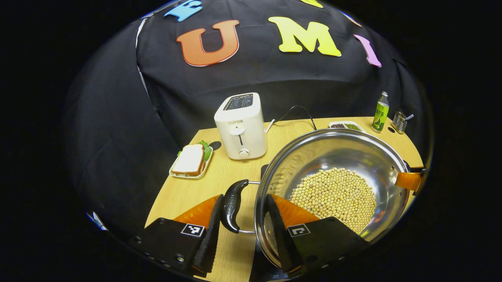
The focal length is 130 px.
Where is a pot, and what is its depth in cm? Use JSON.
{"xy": [328, 148], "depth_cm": 19.8}
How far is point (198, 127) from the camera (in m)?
0.596
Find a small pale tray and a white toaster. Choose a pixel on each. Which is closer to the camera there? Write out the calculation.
Small pale tray: at (180, 176), depth ≈ 29.9 cm
White toaster: at (237, 116), depth ≈ 26.5 cm
Depths: 26.5 < 29.9
Closer: white toaster
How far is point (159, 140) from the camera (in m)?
0.520
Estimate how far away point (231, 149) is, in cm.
32.9
